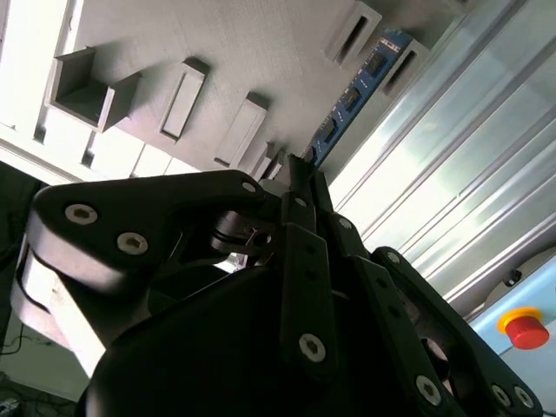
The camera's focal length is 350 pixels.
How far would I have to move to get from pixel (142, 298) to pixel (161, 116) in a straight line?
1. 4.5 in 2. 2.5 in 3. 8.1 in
3
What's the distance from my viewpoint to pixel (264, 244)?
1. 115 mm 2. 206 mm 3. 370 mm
1
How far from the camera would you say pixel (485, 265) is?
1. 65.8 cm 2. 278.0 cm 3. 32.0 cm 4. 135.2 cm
3
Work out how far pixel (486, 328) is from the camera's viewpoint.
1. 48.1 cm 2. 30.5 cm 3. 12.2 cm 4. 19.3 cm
2
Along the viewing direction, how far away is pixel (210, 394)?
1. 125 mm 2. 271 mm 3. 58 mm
3
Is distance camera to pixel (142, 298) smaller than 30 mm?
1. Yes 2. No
2
